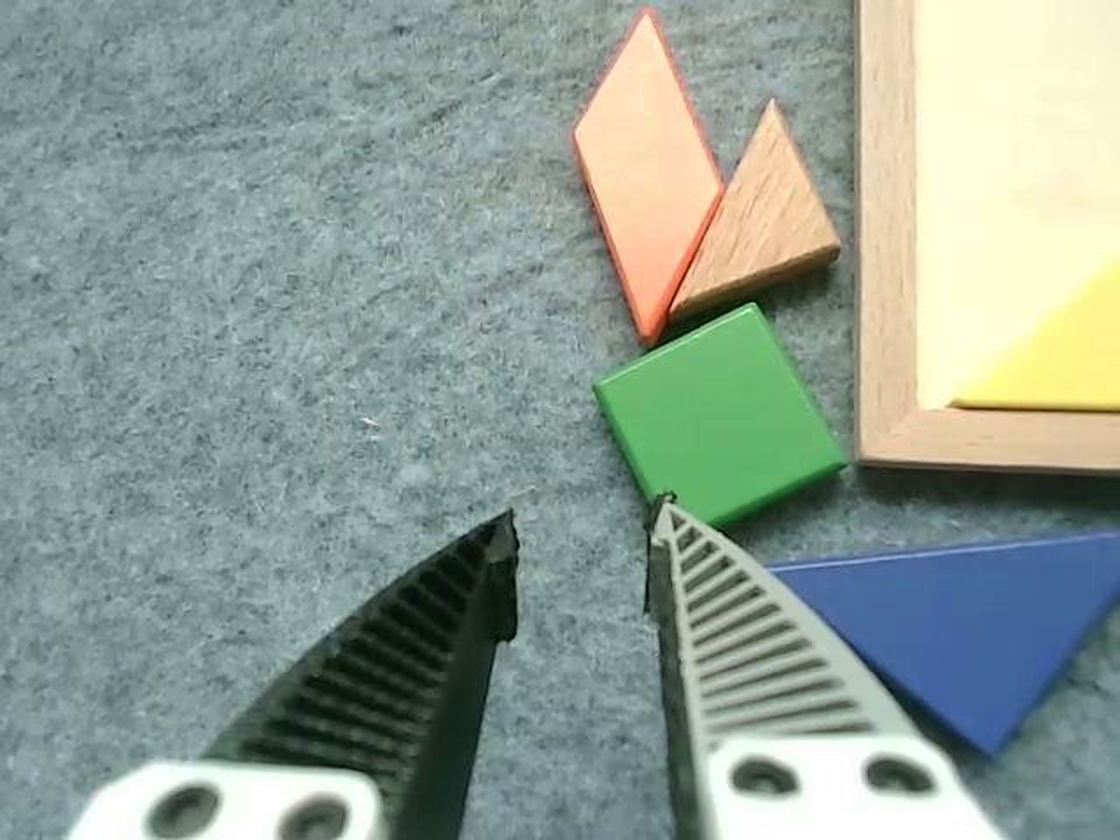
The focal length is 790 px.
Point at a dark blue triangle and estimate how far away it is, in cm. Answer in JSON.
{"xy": [980, 613], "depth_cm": 13.0}
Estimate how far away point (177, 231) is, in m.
0.195
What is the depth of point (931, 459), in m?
0.138
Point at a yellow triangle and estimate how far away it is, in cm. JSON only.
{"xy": [1059, 359], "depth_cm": 13.5}
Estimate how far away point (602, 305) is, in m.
0.166
